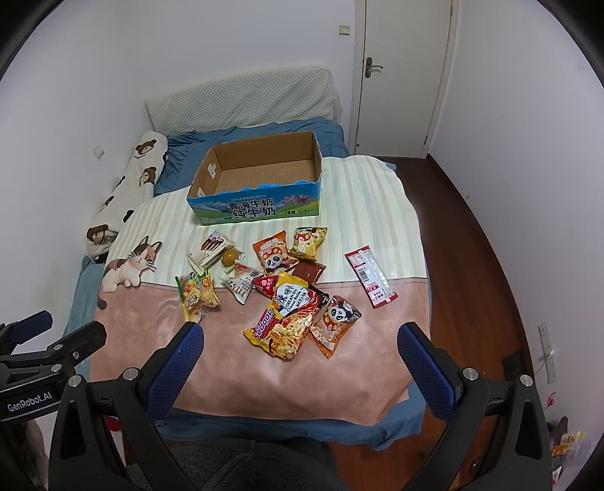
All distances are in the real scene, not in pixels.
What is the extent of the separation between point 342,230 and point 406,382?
1.204 ft

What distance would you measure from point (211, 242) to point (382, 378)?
482mm

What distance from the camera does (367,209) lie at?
557mm

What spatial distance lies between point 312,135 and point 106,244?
1.11 m

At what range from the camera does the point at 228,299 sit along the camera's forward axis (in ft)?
1.60

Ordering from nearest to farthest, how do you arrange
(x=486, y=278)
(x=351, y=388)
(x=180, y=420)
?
(x=351, y=388) → (x=180, y=420) → (x=486, y=278)

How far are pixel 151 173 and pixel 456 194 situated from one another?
2427 mm

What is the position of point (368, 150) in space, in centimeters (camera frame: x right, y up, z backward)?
(65.5, 100.0, -196.4)

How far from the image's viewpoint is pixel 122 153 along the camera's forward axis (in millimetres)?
1133

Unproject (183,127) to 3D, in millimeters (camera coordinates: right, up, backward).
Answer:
(-936, 1048, -1521)

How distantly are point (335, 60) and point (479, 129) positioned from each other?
1.23 metres

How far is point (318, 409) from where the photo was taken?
1.248ft

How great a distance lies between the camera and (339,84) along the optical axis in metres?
1.43

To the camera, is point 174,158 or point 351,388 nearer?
point 351,388

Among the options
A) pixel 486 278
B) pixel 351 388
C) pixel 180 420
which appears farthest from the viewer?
pixel 486 278

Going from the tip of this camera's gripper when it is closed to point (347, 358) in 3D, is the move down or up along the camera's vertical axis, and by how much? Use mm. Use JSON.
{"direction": "down", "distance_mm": 155}

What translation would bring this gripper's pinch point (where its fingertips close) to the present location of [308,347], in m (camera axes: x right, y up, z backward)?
(0.017, -0.134, -0.286)

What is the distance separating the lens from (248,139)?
2.084 ft

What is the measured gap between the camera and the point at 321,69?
129.1 cm

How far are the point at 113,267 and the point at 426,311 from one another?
83.6 centimetres

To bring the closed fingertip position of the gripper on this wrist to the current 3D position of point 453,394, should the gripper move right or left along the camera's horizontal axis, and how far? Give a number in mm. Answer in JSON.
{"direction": "right", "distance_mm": 57}

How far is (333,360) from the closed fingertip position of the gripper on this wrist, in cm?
32.2

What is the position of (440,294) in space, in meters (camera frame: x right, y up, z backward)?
(0.875, -0.230, -1.242)

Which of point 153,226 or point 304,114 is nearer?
point 153,226

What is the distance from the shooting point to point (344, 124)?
1736 millimetres

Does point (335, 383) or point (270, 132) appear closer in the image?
point (335, 383)

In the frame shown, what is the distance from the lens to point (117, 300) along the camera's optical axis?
0.47 m
